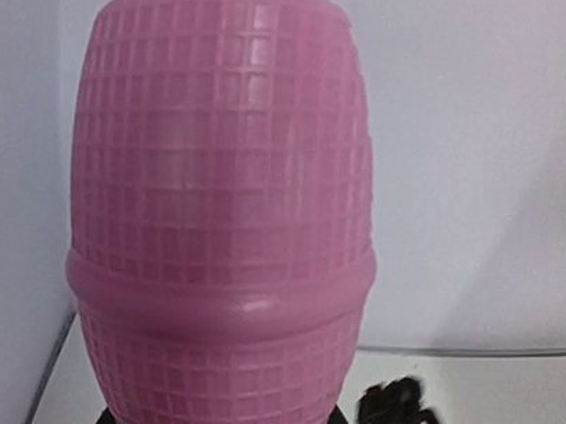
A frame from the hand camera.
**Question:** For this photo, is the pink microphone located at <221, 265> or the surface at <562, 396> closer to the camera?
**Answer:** The pink microphone located at <221, 265>.

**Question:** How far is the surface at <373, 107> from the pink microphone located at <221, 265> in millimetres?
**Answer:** 454 mm.

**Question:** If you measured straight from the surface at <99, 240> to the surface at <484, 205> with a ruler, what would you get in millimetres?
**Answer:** 572 mm.

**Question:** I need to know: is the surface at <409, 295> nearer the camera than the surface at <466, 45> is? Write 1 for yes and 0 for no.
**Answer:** 0

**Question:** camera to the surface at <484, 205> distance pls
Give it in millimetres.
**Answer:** 559 mm.

